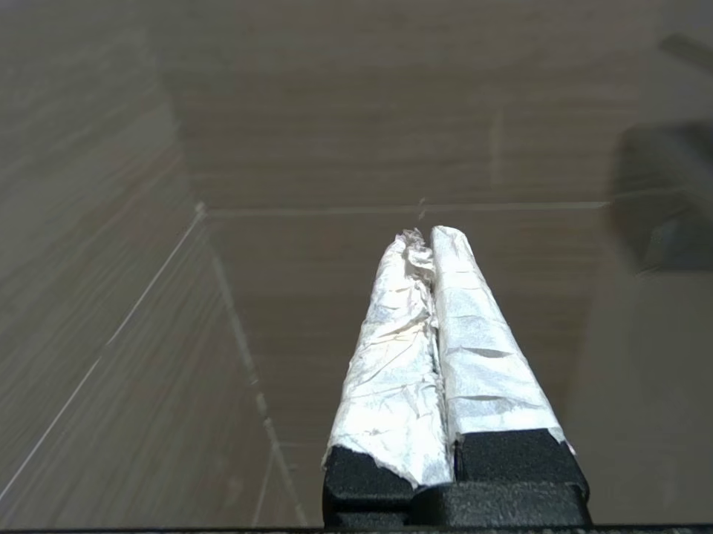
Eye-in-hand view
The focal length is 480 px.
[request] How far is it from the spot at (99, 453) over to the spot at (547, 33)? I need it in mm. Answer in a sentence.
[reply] The spot at (547, 33) lies at a distance from the spot at (99, 453) of about 381mm.
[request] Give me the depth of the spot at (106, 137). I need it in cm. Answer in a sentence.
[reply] The camera sees the spot at (106, 137) at a depth of 30.8cm.
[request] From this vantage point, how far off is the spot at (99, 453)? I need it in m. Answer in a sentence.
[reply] In this image, the depth of the spot at (99, 453) is roughly 0.290m.
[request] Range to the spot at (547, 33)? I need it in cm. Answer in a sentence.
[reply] From where the picture was taken, the spot at (547, 33) is about 30.7cm away.
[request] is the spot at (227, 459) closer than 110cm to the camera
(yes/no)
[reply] yes
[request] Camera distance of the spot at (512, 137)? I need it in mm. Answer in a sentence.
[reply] The distance from the camera to the spot at (512, 137) is 347mm.
